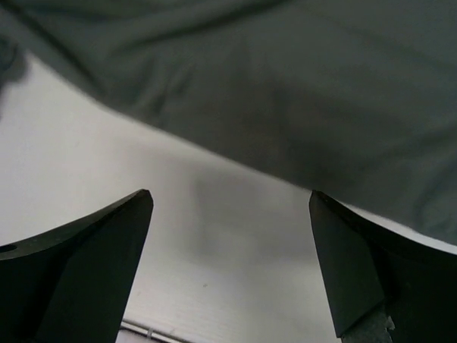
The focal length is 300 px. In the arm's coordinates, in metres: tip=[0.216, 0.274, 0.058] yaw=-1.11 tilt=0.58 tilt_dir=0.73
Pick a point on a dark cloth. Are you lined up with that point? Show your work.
Dark cloth: at (339, 86)
Spot straight below the gripper: (245, 168)
Error right in the picture ≈ 0.054 m
Error up in the picture ≈ 0.052 m
Picture right, in the arm's axes = (cos(yaw), sin(yaw)) = (cos(-1.11), sin(-1.11)) = (0.445, -0.896)
Picture up, in the arm's axes = (-sin(yaw), cos(yaw)) = (0.896, 0.445)
Move = error right × picture right + error up × picture up = 0.054 × (0.445, -0.896) + 0.052 × (0.896, 0.445) = (0.071, -0.025) m
Goal = tip + move = (0.216, 0.274) + (0.071, -0.025) = (0.287, 0.249) m
Distance to move = √(0.071² + (-0.025)²) = 0.075 m
Lined up (within 0.02 m)? 0.075 ≥ 0.02, so no
